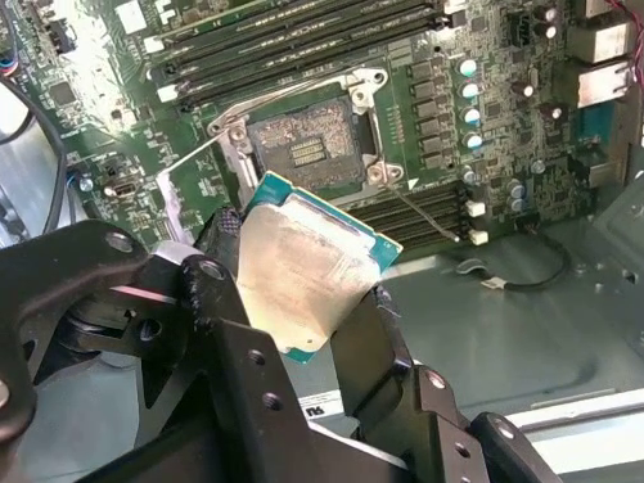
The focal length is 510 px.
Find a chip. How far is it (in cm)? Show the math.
Location: (306, 251)
Edges: (239, 238), (353, 305)
Size in pixels = sqrt((353 - 239)^2 + (305 - 238)^2) = 132 px
Real size: about 3.9 cm
Distance from the camera = focal length * real size / size in pixels = 510 * 3.9 / 132 = 15.1 cm
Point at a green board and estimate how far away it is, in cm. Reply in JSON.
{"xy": [496, 116], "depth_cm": 28.3}
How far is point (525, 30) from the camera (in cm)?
25.4
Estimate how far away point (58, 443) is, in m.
0.30
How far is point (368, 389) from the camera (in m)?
0.13
